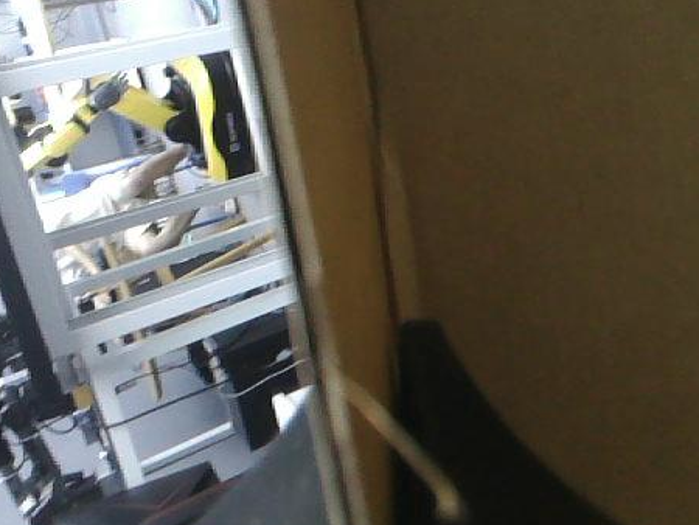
depth to the point at (221,364): 2.11 m
camera range gap the point at (72,208) over the point at (52,342): 1.88 m
depth of the point at (194,132): 3.49 m
the point at (19,253) range from camera: 1.57 m
